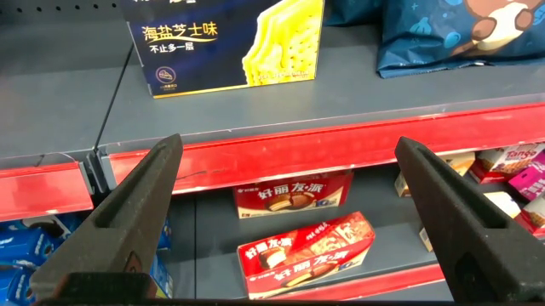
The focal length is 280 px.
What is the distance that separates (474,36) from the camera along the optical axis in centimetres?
31.6

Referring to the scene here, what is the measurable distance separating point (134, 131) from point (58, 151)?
0.205ft

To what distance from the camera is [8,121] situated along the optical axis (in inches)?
10.24

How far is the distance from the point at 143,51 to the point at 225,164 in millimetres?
139

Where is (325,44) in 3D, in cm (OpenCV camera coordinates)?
(7.6, -15.3, 39.2)

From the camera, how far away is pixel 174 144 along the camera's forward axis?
115mm

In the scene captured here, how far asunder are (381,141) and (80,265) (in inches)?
10.85

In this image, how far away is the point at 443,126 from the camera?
0.959ft

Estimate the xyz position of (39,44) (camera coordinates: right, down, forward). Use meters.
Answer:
(-0.312, -0.145, 0.368)

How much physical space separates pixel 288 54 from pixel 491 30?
0.235 m

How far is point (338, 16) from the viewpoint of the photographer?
434 millimetres

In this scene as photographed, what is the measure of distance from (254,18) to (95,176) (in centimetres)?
21.2

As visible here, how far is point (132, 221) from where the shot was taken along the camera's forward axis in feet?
0.255

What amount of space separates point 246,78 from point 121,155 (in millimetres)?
160

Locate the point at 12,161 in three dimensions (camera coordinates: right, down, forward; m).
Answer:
(-0.217, 0.007, 0.229)

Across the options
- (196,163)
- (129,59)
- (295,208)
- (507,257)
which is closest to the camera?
(507,257)

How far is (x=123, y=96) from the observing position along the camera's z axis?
29.5 cm

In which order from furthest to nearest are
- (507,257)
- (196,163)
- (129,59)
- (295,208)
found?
(295,208) → (129,59) → (196,163) → (507,257)

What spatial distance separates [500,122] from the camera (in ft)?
0.995

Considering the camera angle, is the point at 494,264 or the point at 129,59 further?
the point at 129,59

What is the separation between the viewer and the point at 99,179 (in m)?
0.239

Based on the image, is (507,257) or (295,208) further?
(295,208)

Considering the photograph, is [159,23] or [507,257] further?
[159,23]
